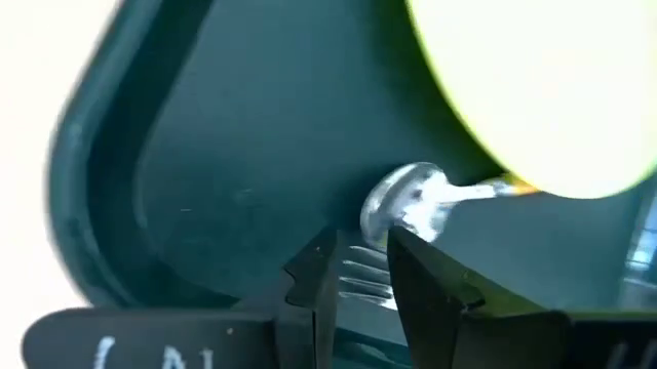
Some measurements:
<question>Next: the spot at pixel (123, 345) or the spot at pixel (283, 173), which is closer to the camera?</question>
<answer>spot at pixel (123, 345)</answer>
<question>How far into the scene is the spot at pixel (449, 18), counting from the camera? (Unit: cm) Leave out the unit.</question>
<answer>16.2</answer>
<question>Measured from the camera, is the spot at pixel (293, 80) farther than the spot at pixel (91, 279)? Yes or no?</question>
<answer>Yes.</answer>
